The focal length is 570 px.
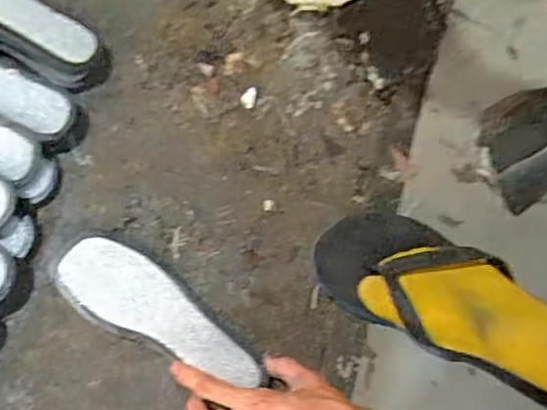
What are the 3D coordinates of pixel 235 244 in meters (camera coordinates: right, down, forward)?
(-0.042, 0.044, 0.601)

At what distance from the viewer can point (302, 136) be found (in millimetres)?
664

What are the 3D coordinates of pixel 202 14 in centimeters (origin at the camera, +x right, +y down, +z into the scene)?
(-8.8, -21.2, 70.1)

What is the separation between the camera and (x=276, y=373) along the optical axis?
20.84 inches

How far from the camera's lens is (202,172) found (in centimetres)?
62.3

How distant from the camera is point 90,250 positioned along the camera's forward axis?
0.547 meters

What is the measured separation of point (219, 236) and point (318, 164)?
0.134 meters

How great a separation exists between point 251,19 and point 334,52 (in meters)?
0.102

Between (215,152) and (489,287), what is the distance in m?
0.299

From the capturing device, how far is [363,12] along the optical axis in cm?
71.3

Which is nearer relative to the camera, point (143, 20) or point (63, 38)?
point (63, 38)

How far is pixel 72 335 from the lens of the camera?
0.529 meters

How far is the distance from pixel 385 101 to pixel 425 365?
0.939ft

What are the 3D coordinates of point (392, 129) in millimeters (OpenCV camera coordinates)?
(119, -74, 673)

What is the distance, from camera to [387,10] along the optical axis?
711mm

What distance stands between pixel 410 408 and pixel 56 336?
0.351 metres

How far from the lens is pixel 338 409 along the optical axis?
45.8 centimetres

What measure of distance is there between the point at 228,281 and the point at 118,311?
0.117 metres

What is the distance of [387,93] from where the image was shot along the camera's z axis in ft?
2.233
